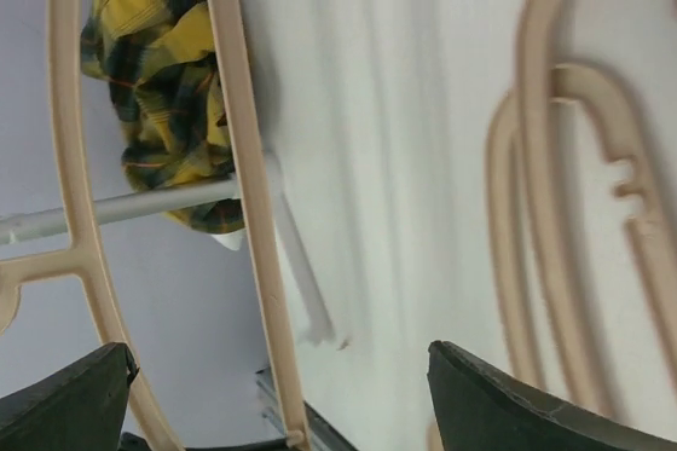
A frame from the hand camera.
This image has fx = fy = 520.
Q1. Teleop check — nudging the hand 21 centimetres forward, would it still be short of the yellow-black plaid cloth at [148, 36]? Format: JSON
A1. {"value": true}

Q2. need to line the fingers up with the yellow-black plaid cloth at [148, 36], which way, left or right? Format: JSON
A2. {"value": "left"}

